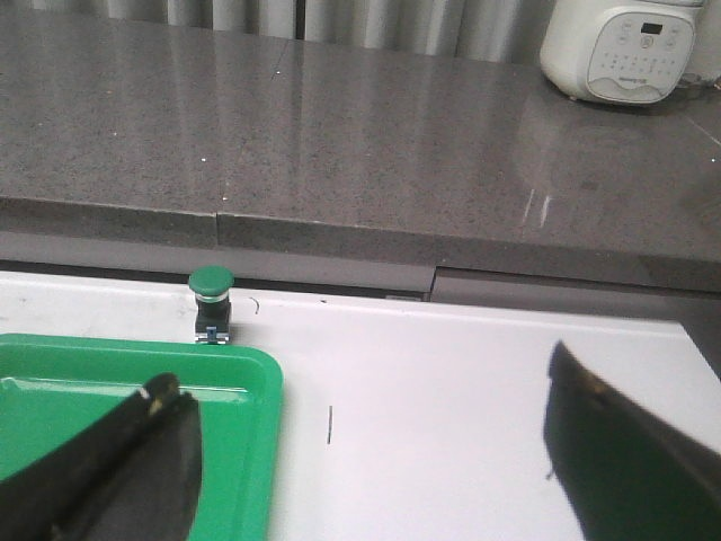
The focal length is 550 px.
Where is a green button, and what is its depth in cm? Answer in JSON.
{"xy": [211, 281], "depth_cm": 48.4}
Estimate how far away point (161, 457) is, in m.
0.100
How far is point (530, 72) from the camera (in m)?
1.026
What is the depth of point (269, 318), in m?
0.563
